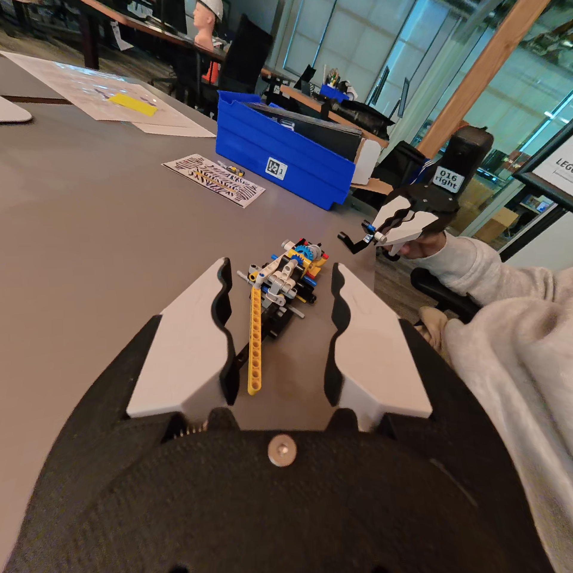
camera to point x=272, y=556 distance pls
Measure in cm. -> Around 3.8 cm.
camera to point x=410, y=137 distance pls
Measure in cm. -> Around 413.8 cm.
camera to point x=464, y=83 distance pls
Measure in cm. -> Around 205.1 cm.
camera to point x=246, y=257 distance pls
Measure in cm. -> Around 29.5 cm.
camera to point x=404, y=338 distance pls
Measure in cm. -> Around 8.3 cm.
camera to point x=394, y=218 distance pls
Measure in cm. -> Around 32.9 cm.
